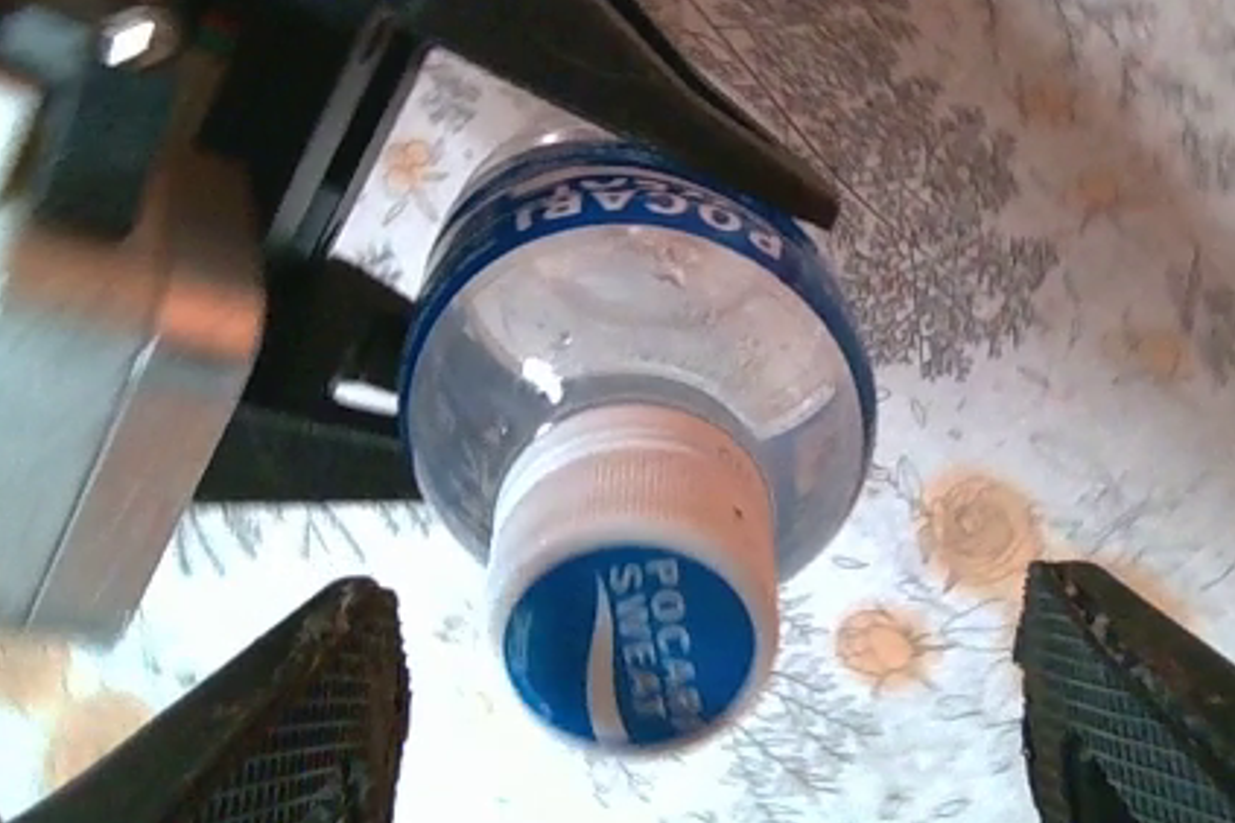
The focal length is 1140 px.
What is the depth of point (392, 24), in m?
0.151
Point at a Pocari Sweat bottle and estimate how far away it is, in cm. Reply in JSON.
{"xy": [637, 383], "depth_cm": 13.3}
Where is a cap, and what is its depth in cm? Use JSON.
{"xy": [632, 585], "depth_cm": 10.6}
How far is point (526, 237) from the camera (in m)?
0.144
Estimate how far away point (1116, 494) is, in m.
0.296
